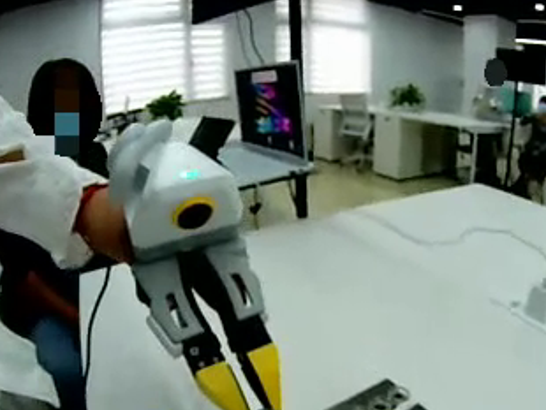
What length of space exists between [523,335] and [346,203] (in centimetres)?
283.8

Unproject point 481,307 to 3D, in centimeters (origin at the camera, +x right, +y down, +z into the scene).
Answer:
(31.2, 14.8, 48.3)

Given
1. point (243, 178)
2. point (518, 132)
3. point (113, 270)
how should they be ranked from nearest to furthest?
point (113, 270) < point (243, 178) < point (518, 132)

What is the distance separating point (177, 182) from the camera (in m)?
0.216

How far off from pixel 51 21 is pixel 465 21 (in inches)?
219.61

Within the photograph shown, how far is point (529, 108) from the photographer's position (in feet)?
10.279

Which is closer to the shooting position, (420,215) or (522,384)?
(522,384)

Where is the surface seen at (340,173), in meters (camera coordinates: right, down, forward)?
(0.777, -0.372, 4.271)

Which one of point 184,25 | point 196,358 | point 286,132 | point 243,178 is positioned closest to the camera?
point 196,358

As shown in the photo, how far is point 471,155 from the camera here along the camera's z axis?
3.690 meters

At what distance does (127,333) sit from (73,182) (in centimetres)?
26.6

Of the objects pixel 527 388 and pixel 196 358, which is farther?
pixel 527 388

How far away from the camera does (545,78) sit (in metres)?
2.632

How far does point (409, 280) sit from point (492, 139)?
3.785 metres

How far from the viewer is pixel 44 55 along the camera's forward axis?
11.275 ft

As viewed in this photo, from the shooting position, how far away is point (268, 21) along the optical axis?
4.390 meters

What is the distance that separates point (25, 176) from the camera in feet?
0.878

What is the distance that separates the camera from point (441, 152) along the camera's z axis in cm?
396.3

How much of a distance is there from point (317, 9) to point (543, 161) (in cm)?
336.9

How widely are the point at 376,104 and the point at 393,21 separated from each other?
1.388 m

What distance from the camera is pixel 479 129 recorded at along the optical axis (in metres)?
3.198

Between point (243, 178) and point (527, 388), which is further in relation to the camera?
point (243, 178)

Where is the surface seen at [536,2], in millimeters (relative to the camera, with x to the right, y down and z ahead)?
(3486, -2943, 3653)
